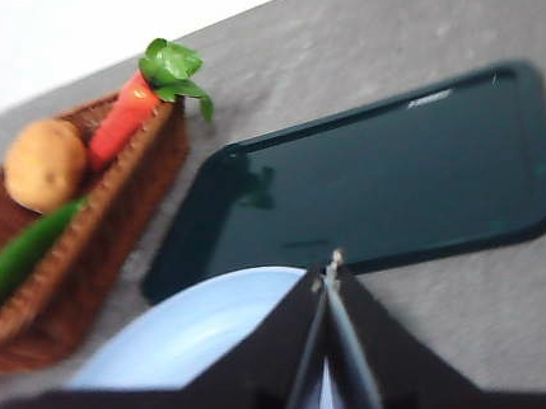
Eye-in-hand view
1. fingertips to the dark green-black tray located at [374, 177] under 30 centimeters?
yes
